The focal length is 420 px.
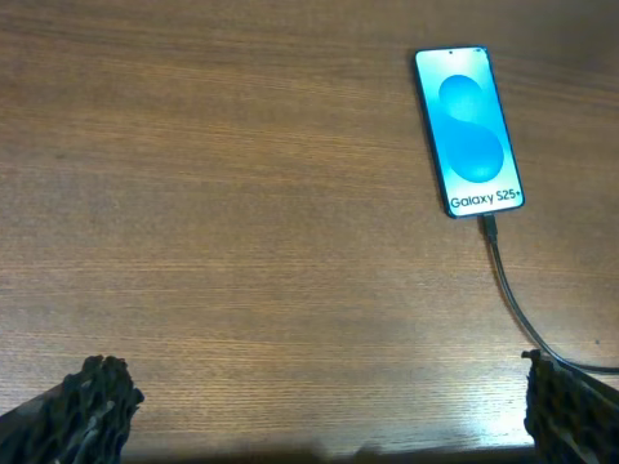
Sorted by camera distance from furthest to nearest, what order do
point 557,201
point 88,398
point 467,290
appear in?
point 557,201, point 467,290, point 88,398

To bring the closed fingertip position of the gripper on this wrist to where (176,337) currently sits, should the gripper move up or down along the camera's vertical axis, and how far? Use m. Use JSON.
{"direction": "down", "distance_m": 0.043}

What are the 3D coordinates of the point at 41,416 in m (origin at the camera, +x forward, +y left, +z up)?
(0.069, 0.043, -0.030)

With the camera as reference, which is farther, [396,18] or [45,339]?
[396,18]

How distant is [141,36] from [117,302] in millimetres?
214

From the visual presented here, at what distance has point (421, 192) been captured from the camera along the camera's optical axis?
359 millimetres

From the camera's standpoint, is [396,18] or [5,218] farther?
[396,18]

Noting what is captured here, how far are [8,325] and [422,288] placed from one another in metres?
0.306

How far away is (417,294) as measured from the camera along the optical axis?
0.342m

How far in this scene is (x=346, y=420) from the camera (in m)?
0.318

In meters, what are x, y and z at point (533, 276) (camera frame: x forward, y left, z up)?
(0.360, -0.199, -0.040)

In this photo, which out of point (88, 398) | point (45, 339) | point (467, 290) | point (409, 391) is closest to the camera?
point (88, 398)

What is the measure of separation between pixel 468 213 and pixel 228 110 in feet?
0.722

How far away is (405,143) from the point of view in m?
0.364

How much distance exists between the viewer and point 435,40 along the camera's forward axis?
0.387m

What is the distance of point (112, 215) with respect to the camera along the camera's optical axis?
1.051ft

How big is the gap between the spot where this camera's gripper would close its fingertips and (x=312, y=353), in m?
0.236

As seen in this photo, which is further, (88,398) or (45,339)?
(45,339)

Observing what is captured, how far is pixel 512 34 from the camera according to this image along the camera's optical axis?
0.401 m

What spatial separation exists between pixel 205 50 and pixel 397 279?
0.814 feet

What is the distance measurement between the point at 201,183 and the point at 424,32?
250 millimetres

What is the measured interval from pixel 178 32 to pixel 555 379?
370 millimetres

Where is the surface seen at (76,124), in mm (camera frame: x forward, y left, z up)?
(328, 177, 82)

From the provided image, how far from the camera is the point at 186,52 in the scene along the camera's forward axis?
0.351 metres

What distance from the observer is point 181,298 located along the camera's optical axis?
0.317 metres

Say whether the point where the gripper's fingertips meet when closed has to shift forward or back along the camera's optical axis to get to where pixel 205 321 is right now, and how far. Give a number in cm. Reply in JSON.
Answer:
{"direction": "forward", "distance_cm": 22.2}

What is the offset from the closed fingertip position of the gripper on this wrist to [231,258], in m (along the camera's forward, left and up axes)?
(0.232, 0.064, 0.014)
